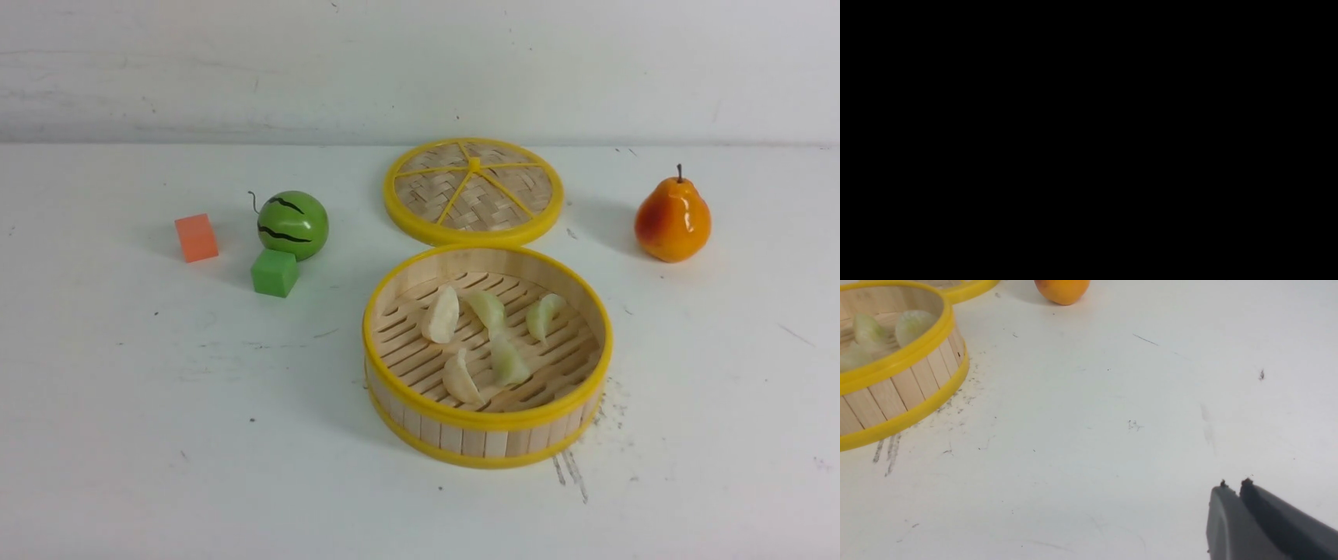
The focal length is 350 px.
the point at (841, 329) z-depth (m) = 0.410
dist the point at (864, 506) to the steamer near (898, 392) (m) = 0.098
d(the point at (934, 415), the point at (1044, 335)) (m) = 0.170
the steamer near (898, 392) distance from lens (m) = 0.305
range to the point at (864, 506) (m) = 0.264
